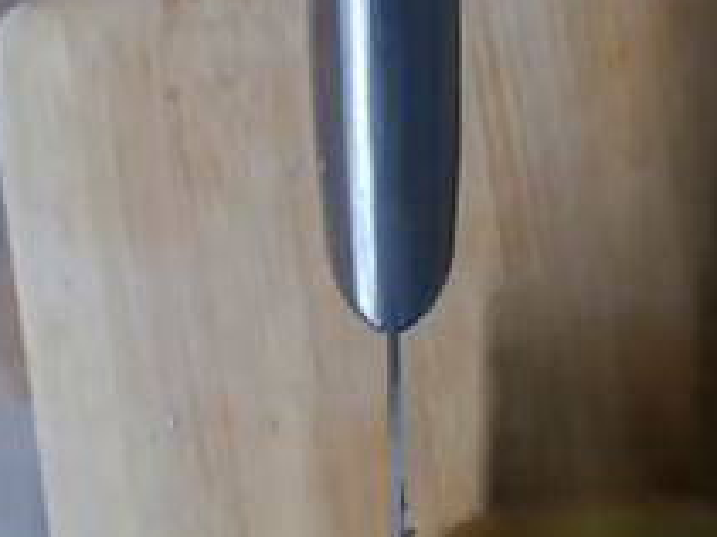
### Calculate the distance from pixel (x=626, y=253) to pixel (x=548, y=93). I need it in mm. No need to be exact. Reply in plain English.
They're about 35 millimetres apart.

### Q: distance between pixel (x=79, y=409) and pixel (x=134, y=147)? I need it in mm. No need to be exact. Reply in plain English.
About 52 millimetres apart.

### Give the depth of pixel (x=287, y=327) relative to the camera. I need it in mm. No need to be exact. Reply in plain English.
Around 302 millimetres.

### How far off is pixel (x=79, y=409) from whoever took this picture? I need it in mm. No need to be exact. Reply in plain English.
Around 304 millimetres.

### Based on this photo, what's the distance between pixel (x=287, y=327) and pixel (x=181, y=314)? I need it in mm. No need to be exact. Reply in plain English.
approx 21 millimetres

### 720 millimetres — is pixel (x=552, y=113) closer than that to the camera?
yes

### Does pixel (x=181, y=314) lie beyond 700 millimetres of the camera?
no

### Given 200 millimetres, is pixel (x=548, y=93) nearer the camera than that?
no

